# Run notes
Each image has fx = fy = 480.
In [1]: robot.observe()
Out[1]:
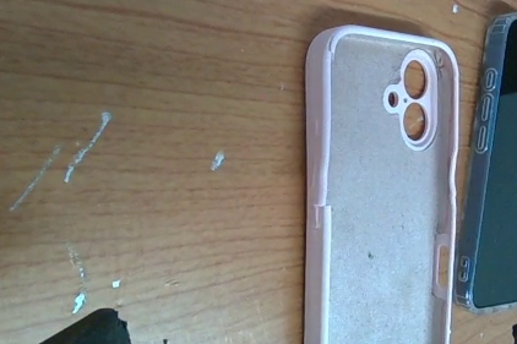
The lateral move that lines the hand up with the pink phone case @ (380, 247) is 25 millimeters right.
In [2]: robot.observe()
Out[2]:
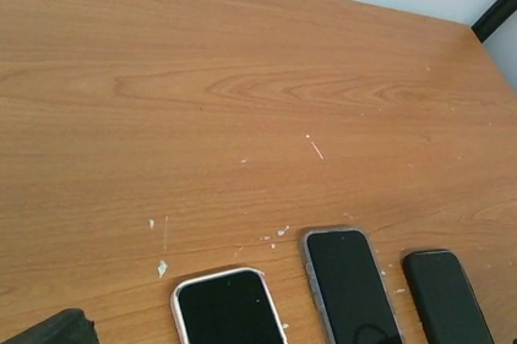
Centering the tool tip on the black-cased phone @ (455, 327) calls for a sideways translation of 132 millimeters right.
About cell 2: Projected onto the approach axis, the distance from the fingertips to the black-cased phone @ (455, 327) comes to 287 millimeters.
